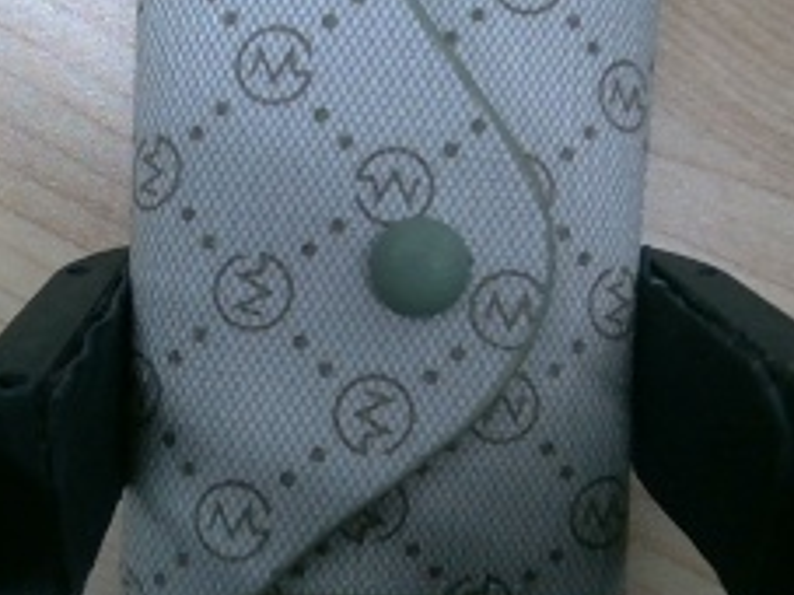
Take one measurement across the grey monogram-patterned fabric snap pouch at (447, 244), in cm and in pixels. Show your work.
Real size ≈ 5.2 cm
Edges: (139, 235), (639, 251)
Apparent size = √((639 − 139)² + (251 − 235)²) = 500 px
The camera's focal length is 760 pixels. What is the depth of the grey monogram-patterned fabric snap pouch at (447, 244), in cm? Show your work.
Distance = focal length × real size / apparent size = 760 × 5.2 / 500 = 7.9 cm
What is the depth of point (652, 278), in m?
0.082
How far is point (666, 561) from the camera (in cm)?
10.8
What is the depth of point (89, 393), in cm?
7.2
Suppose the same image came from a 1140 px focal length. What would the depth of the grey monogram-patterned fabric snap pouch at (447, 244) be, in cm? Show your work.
Distance = focal length × real size / apparent size = 1140 × 5.2 / 500 = 11.9 cm
